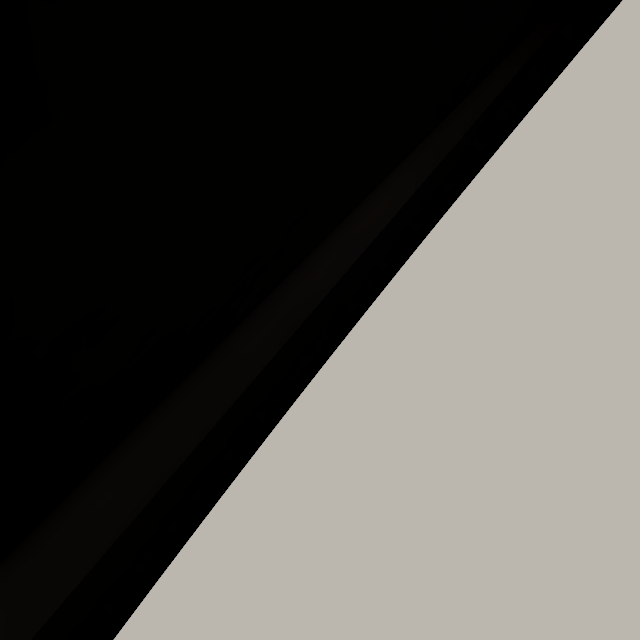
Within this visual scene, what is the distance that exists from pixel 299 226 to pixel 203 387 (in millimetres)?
349

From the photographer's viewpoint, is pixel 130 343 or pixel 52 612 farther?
pixel 52 612

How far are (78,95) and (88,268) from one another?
0.135 meters

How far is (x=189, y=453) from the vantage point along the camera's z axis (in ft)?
2.690

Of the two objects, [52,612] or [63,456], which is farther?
[52,612]

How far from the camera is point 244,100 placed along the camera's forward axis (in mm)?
345

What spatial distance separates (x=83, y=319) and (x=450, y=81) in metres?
1.225

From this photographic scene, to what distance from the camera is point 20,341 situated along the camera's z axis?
0.306 m

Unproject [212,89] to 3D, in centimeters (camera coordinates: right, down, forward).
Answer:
(-6.8, -14.5, 29.8)

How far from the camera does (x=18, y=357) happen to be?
0.318 m

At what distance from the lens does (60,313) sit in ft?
1.070

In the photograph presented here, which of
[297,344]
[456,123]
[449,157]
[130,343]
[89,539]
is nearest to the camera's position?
[130,343]

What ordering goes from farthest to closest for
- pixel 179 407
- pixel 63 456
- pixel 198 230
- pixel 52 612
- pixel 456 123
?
pixel 456 123 → pixel 179 407 → pixel 52 612 → pixel 63 456 → pixel 198 230

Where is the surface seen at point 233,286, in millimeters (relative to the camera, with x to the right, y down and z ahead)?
(-131, -51, 719)

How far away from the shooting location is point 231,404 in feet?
2.947

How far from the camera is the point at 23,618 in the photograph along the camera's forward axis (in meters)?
0.624

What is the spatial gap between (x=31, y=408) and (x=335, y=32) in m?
0.403

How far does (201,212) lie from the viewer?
1.371 feet

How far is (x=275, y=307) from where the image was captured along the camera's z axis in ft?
3.486

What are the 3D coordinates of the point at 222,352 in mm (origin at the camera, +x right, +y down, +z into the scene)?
(-195, 65, 949)

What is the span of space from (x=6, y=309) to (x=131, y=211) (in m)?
0.096

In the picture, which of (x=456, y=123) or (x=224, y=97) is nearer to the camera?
(x=224, y=97)

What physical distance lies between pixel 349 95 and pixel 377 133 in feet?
1.094
